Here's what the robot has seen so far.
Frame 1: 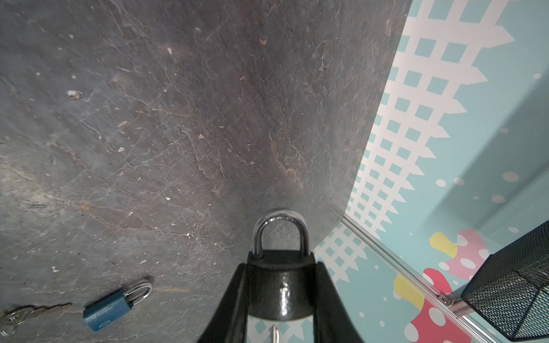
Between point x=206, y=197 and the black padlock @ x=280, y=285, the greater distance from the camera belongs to point x=206, y=197.
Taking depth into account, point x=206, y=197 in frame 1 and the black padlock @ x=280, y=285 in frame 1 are 19.5 centimeters apart.
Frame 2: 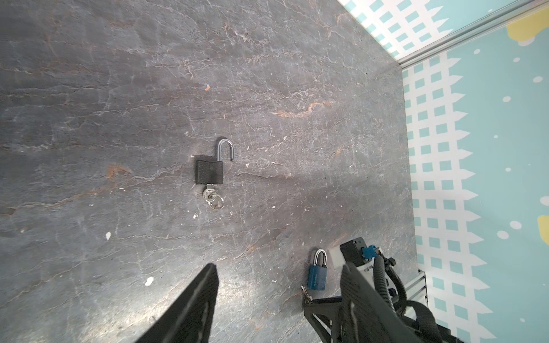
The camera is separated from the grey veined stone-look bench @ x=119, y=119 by 19.8 centimeters.
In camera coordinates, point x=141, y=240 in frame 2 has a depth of 19.9 centimeters.
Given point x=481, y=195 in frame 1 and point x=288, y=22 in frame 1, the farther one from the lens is point x=481, y=195 in frame 1.
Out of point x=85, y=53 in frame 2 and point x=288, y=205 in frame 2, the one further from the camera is point x=288, y=205 in frame 2.
